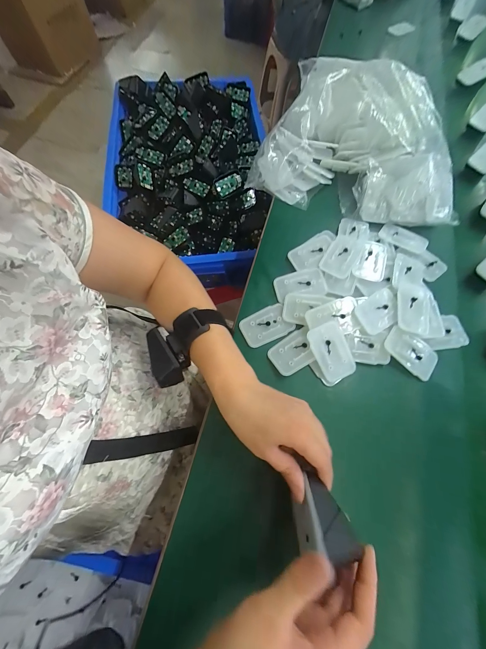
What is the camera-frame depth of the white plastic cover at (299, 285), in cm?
34.4
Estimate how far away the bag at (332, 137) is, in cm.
39.6
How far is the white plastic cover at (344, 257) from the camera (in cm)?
35.2
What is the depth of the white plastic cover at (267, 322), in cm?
32.9
